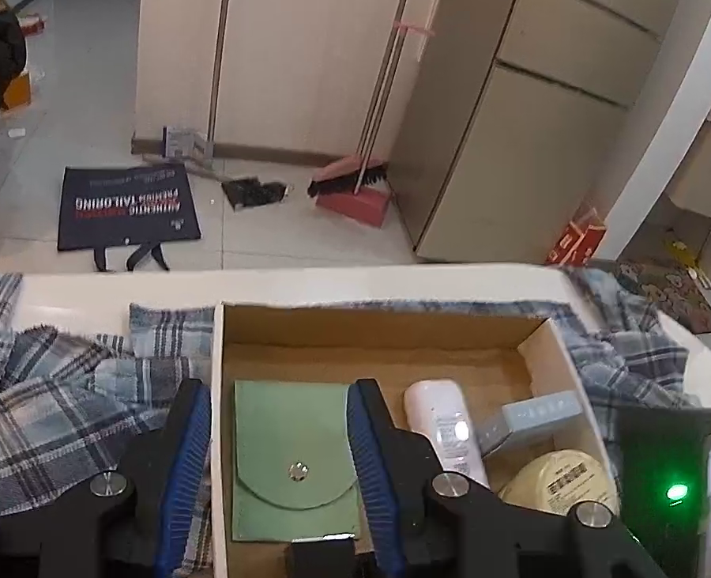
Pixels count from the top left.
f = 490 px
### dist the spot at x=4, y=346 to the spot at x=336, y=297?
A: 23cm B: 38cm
A

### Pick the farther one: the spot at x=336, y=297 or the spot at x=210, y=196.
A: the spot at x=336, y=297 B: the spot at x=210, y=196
B

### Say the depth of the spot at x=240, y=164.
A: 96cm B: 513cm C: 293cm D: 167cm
D

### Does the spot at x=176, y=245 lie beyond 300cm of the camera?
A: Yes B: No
B

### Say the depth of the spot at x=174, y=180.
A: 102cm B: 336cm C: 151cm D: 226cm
C

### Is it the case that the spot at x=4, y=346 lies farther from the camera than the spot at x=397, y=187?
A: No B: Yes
A

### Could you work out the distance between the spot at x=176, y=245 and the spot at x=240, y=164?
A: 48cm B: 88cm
A

